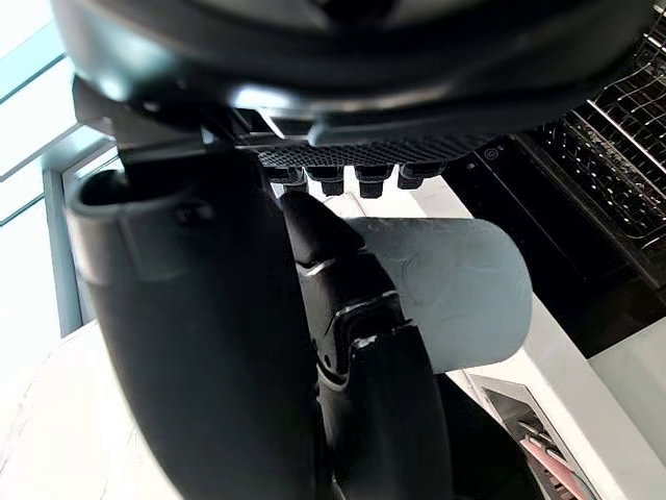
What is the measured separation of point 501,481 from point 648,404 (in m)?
0.294

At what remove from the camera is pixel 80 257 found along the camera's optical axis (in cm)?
5.1

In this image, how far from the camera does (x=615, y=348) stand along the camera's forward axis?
0.932ft

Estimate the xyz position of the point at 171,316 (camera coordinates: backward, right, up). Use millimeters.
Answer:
(-53, -28, -10)

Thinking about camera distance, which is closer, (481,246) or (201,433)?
(201,433)

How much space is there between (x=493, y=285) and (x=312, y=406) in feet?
0.227

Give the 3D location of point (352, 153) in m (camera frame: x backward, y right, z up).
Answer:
(-0.073, 0.003, 0.023)

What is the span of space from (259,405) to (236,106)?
5.3 centimetres

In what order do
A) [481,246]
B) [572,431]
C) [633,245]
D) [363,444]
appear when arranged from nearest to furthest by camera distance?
[363,444], [481,246], [572,431], [633,245]

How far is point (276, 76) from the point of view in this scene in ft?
0.148

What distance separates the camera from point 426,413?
0.222 ft

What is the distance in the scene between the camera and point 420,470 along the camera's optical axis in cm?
6.7

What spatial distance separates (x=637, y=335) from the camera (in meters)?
0.286

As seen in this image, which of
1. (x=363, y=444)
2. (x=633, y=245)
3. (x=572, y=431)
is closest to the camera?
(x=363, y=444)

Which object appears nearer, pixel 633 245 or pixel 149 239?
pixel 149 239

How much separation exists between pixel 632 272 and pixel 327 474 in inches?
15.14

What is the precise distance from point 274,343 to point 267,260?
1.6 cm

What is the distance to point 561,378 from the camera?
0.258 meters

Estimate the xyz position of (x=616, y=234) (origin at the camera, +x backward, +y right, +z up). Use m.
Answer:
(-0.337, 0.299, 0.021)

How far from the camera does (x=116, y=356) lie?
5.6 centimetres

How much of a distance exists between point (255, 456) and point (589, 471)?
0.318 meters

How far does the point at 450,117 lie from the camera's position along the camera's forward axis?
0.052 m
